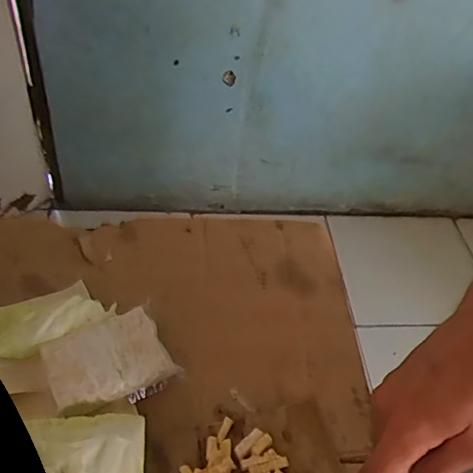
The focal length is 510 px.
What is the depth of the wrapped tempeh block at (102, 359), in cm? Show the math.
Edges: (48, 387), (160, 341)
True span ~ 10.1 cm
Span in pixels = sqrt((160 - 48)**2 + (387 - 341)**2) = 121 px
Depth = focal length * true span / span in pixels = 510 * 10.1 / 121 = 42.6 cm
